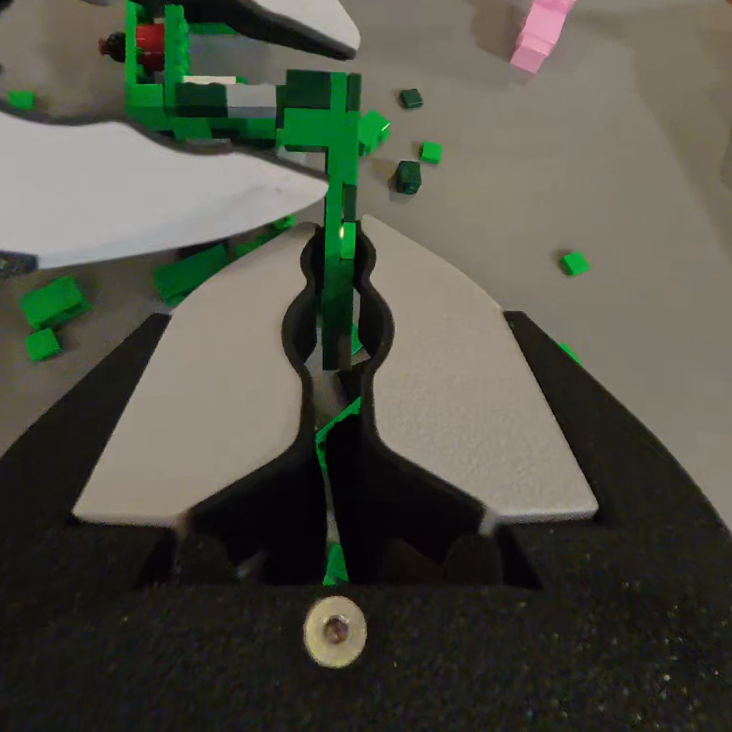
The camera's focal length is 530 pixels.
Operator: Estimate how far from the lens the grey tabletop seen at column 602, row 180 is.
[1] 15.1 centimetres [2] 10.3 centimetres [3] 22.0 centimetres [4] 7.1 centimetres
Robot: [3]
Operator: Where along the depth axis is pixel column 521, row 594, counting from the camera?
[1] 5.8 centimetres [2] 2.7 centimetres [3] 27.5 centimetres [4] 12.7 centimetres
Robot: [1]
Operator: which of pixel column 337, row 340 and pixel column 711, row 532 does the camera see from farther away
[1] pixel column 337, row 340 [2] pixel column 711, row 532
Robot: [1]
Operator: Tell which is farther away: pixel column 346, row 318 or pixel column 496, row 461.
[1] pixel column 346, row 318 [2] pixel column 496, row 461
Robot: [1]
